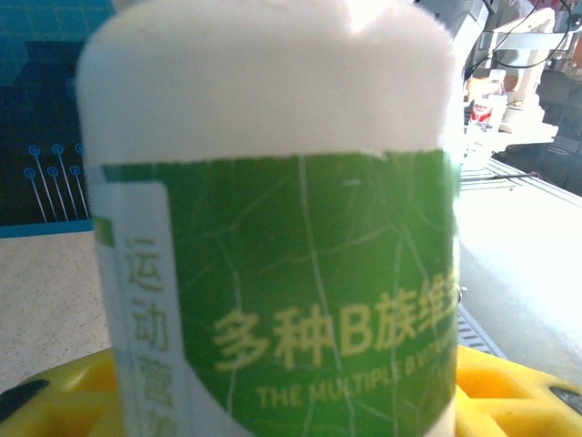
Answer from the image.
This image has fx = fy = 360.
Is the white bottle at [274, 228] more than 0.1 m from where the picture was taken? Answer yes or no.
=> No.
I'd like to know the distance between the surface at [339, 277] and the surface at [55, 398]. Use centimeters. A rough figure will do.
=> 5 cm.
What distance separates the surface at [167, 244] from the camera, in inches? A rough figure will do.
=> 2 in.
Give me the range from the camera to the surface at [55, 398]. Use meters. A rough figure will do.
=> 0.06 m.
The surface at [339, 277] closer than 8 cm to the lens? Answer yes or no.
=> Yes.
